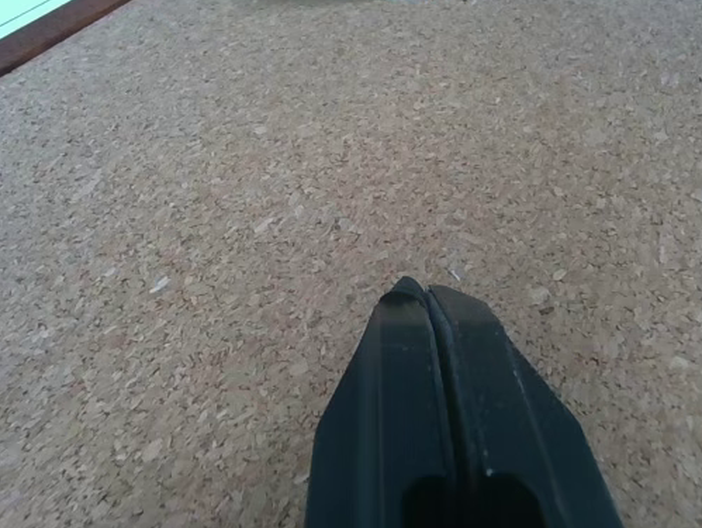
Please give distance of point (432, 24) from point (528, 290). Use inches. A rough figure will do. 4 inches.
Is point (432, 24) less than 9.6 inches from the camera? Yep.
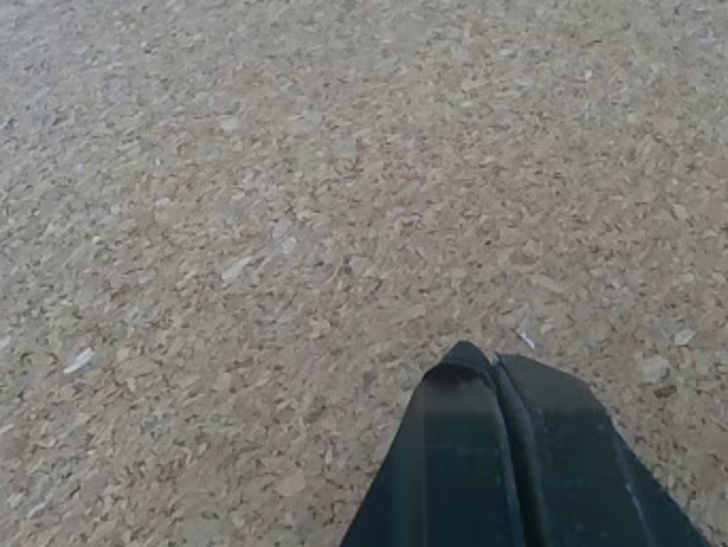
Please give distance of point (37, 124) from point (482, 73). Use inches. A rough figure will do. 3 inches.
Is point (216, 252) less than 4.1 inches from the camera? Nope.
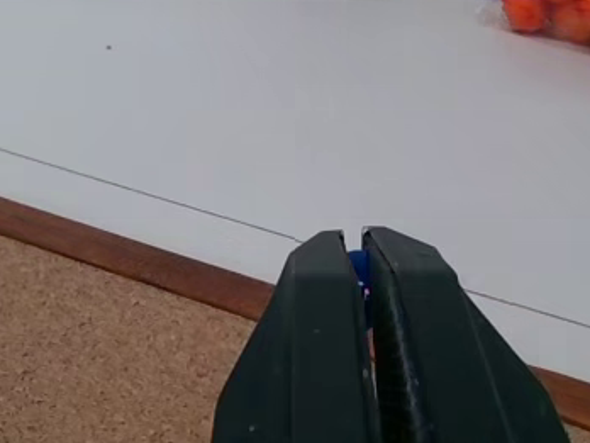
Please give distance of point (105, 347) from point (43, 153). Use inches. A rough figure will do. 5 inches.
Is point (311, 394) less than 6.2 inches from the camera? Yep.
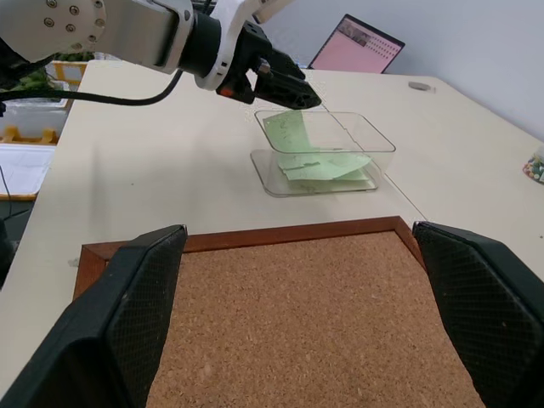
Please give distance of point (124, 279) from point (184, 36). Use inches. A rough figure will do. 9 inches.
Is point (395, 378) less than 20 inches from the camera? Yep.
